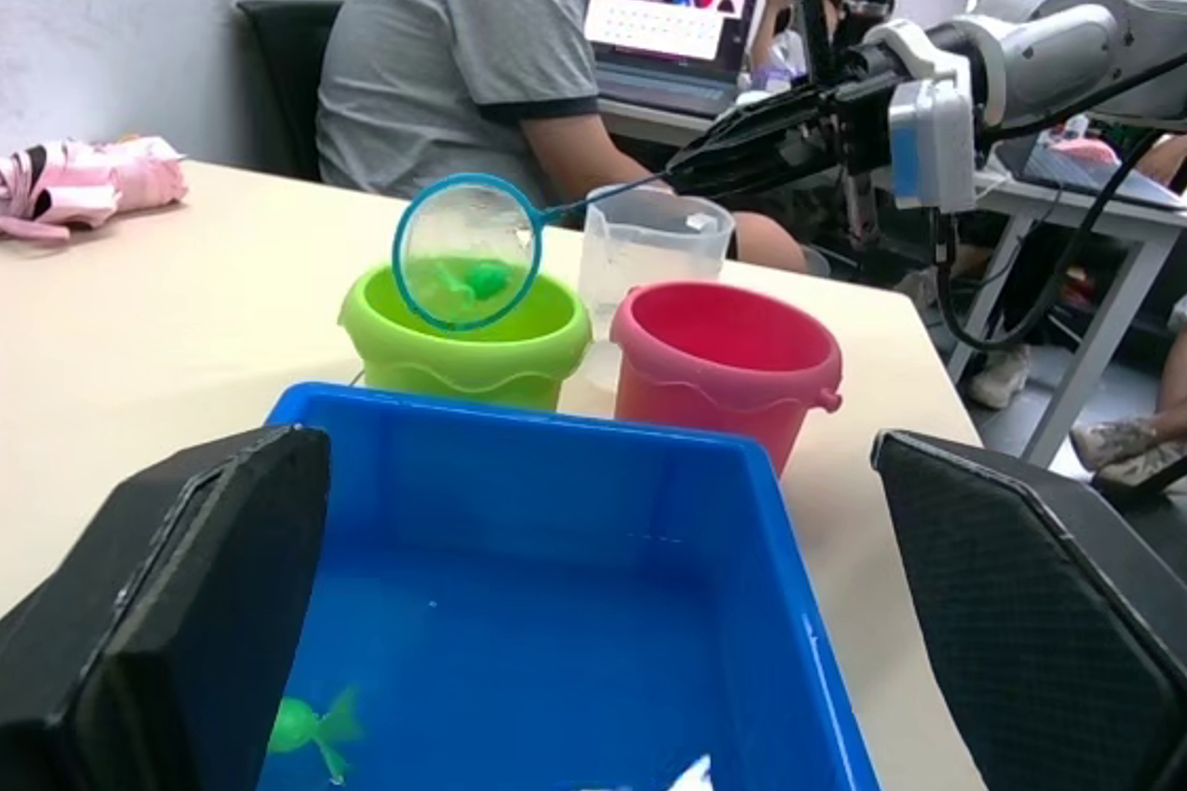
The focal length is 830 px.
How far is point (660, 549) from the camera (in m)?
0.34
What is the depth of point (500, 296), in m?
0.40
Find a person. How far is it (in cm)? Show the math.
Position in the image: (464, 51)
Edges: (325, 54), (591, 54)
Apparent size = 591 - 325 = 266 px
True size ≈ 30.9 cm
Distance from the camera = focal length · true size / apparent size = 830 · 30.9 / 266 = 96.4 cm
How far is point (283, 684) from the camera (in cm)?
8.3
